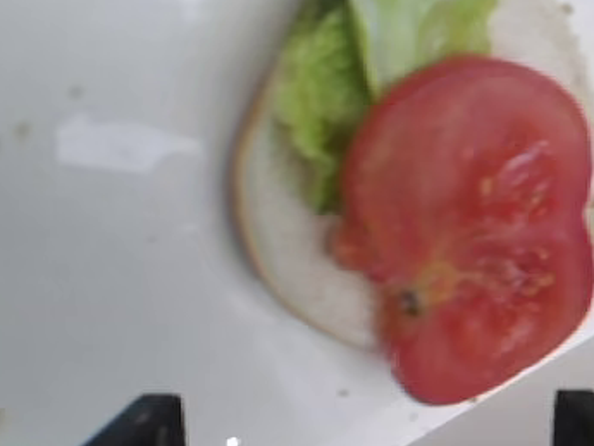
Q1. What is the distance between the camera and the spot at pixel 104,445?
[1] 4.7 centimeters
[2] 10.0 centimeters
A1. [2]

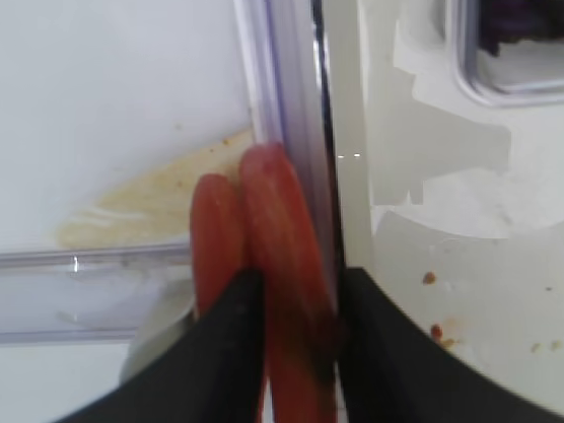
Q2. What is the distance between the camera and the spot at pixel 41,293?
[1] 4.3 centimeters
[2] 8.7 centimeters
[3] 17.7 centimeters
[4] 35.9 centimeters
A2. [3]

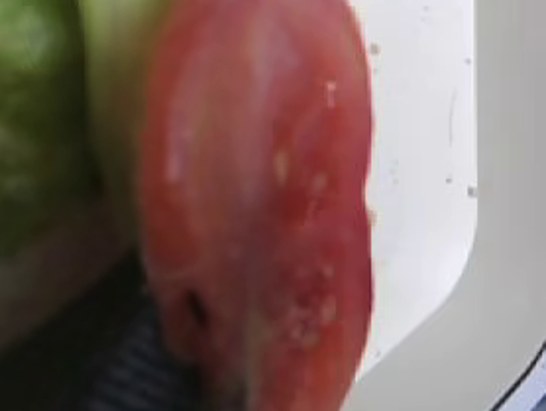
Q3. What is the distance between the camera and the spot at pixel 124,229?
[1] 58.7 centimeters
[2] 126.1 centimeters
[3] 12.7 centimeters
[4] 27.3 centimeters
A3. [3]

